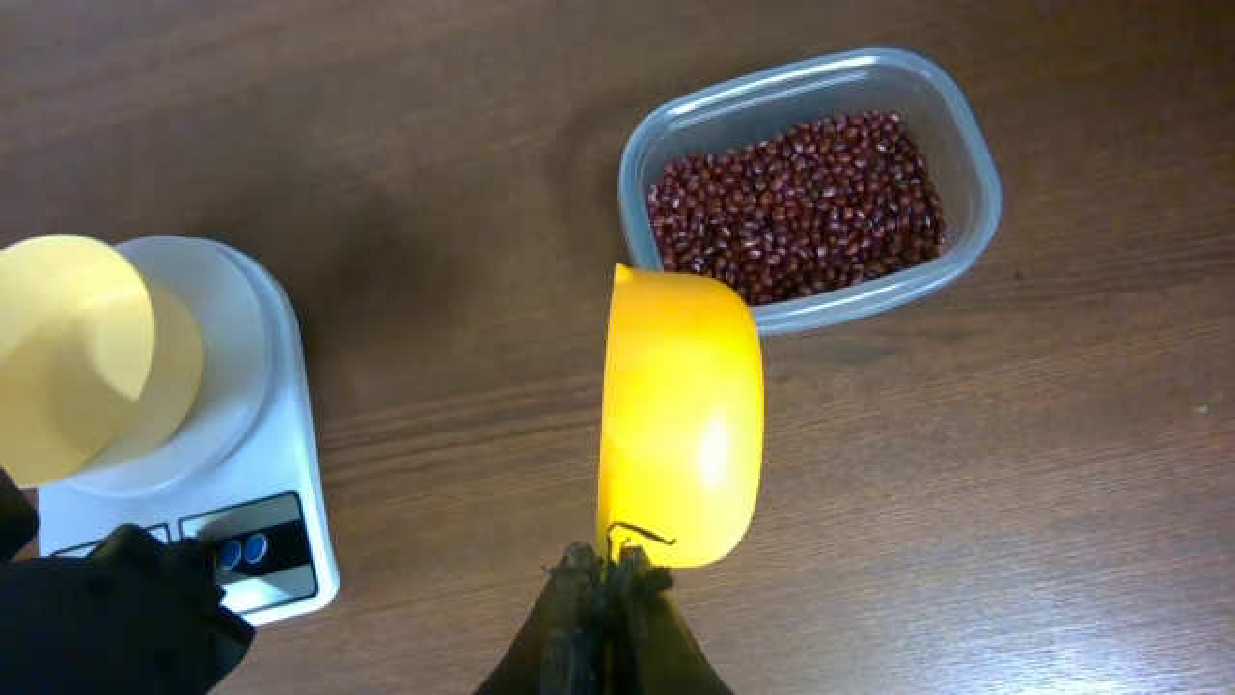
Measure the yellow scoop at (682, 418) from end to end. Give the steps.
Actual span ~ 5.0 cm
Edge pixels: (675, 566), (690, 277)
Span in pixels = sqrt((690 - 675)**2 + (566 - 277)**2) = 289 px
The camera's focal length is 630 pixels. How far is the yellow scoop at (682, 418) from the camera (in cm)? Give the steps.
Depth = focal length * actual span / span in pixels = 630 * 5.0 / 289 = 10.9 cm
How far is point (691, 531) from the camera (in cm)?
10.2
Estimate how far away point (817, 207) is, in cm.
30.6
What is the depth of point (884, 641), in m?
0.300
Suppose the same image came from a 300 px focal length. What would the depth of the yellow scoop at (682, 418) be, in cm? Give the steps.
Depth = focal length * actual span / span in pixels = 300 * 5.0 / 289 = 5.2 cm
